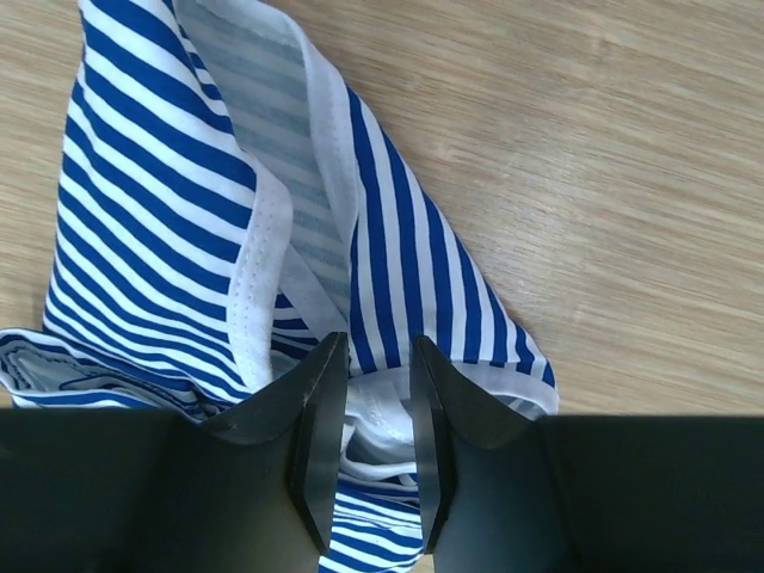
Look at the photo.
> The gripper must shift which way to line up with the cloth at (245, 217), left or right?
left
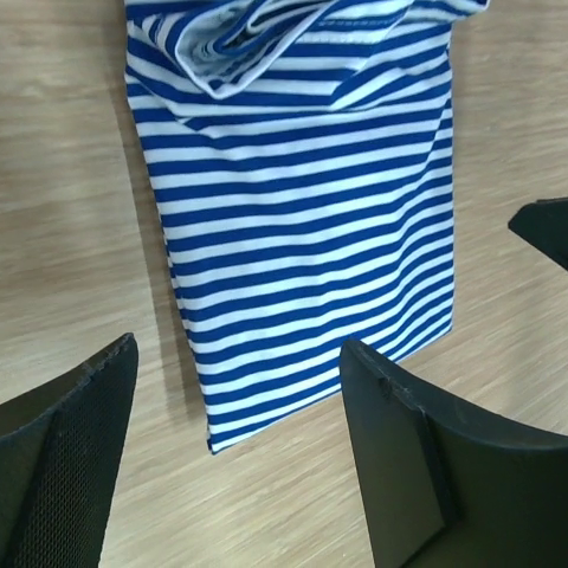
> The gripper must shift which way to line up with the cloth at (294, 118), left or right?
right
